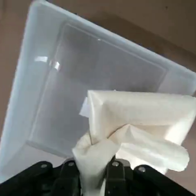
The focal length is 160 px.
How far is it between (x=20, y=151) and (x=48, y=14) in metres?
0.29

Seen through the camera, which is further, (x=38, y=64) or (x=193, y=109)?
(x=38, y=64)

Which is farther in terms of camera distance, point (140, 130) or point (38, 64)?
point (38, 64)

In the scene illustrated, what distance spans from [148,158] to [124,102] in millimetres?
62

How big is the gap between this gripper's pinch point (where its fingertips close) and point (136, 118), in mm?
50

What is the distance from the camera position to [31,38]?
8.65 inches

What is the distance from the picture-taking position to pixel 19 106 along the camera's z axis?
277 millimetres

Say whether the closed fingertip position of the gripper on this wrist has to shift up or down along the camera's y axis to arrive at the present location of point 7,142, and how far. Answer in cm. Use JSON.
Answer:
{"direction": "down", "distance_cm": 2.6}

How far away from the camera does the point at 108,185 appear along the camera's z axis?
0.08 metres

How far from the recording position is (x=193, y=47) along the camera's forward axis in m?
0.28

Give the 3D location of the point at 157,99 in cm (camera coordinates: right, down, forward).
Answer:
(6.5, 0.1, 16.8)

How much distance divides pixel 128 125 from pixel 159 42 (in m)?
0.20

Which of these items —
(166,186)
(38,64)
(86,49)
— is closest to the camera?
(166,186)

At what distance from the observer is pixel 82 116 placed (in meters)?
0.36

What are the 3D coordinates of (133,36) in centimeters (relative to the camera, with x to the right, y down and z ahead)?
(6.6, -11.2, 28.7)

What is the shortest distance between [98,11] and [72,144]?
293 mm

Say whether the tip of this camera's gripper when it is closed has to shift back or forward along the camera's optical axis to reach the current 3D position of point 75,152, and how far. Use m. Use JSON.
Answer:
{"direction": "back", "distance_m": 0.031}

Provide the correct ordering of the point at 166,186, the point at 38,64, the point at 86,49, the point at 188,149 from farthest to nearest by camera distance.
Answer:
the point at 188,149, the point at 86,49, the point at 38,64, the point at 166,186

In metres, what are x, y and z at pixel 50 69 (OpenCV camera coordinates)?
(-0.095, -0.058, 0.326)

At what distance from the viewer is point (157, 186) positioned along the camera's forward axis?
3.28 inches

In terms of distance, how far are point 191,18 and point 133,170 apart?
0.940 feet

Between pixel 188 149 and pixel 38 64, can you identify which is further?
pixel 188 149

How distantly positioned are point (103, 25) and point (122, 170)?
0.26 meters

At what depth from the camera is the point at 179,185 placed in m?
0.08

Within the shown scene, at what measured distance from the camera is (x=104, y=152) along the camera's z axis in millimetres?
123

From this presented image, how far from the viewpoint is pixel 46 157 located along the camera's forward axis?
1.270 ft

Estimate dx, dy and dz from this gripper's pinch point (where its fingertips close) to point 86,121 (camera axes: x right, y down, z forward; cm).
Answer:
(-3.0, -0.1, 20.5)
